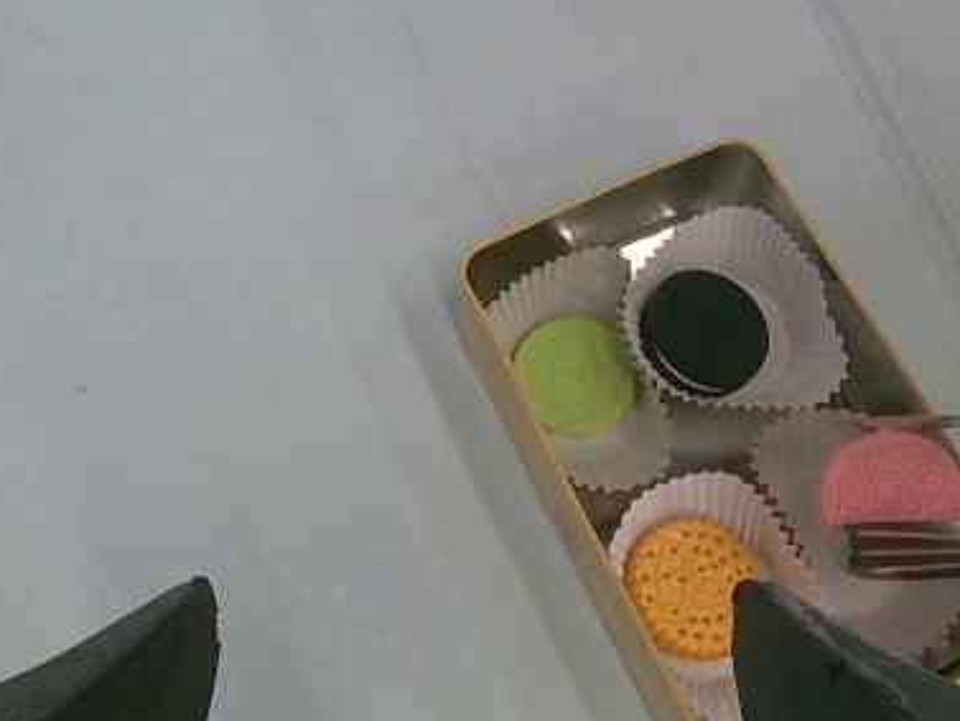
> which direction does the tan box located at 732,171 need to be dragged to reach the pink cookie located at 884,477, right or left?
right
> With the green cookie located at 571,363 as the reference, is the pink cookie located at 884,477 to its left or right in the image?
right
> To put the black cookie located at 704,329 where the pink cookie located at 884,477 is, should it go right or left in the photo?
right
